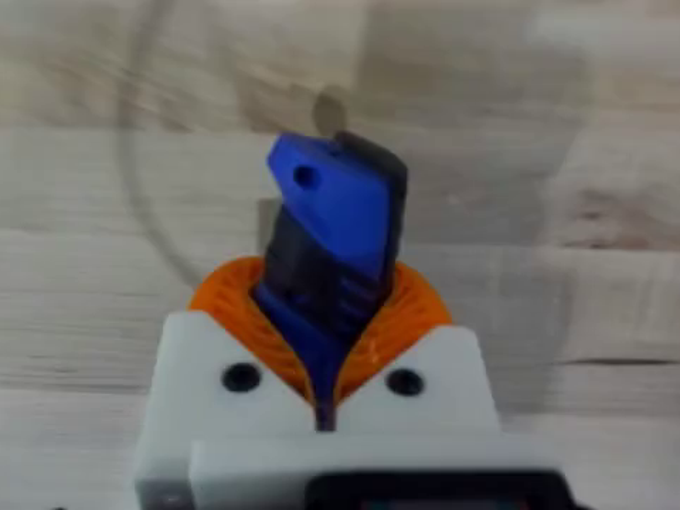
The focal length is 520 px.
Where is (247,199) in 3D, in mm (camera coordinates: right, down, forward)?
(-41, -24, 224)

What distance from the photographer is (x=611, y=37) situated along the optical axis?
0.653 ft

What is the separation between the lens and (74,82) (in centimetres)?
20.1

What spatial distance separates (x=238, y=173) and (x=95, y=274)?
87mm

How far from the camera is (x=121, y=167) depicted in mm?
217

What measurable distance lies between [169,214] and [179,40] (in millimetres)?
73

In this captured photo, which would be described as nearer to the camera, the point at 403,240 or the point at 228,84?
the point at 228,84

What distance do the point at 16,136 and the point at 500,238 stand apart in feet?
0.70

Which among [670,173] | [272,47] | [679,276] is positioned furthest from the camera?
[679,276]

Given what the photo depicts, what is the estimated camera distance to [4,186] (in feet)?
0.72

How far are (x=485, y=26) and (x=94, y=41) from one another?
0.488 feet

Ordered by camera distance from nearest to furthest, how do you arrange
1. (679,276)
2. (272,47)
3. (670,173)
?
(272,47) → (670,173) → (679,276)

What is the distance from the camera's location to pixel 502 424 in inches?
10.95

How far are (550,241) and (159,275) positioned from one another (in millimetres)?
179

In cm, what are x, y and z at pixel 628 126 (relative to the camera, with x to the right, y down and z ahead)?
(11.6, -5.2, 21.4)

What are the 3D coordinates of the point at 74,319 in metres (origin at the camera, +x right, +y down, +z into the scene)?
(-0.131, 0.032, 0.249)

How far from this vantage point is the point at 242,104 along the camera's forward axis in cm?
20.6

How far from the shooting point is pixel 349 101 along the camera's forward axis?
20.7cm

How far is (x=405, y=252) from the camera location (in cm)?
23.7

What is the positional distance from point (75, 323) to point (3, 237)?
2.07 inches

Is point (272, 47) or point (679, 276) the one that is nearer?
point (272, 47)

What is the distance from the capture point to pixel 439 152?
217mm

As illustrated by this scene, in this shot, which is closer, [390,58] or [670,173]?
[390,58]
